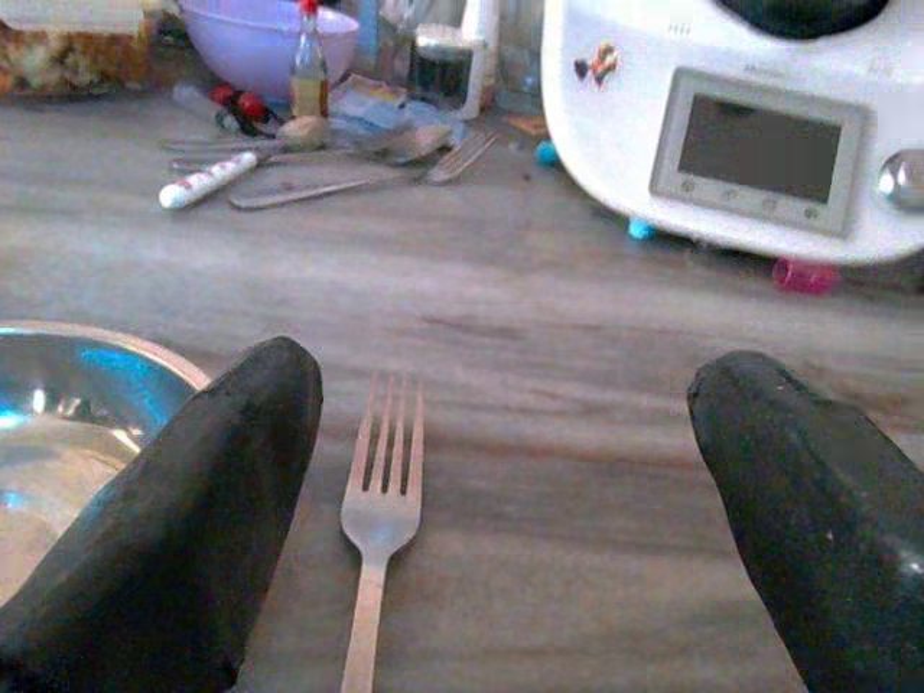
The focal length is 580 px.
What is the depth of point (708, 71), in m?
0.349
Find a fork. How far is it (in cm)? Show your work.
Location: (378, 520)
Edge pixels: (342, 528), (408, 543)
Apparent size = sqrt((408 - 342)**2 + (543 - 528)**2) = 68 px
Real size ~ 1.9 cm
Distance = focal length * real size / apparent size = 580 * 1.9 / 68 = 16.2 cm
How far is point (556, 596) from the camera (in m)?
0.159
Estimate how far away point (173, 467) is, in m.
0.063
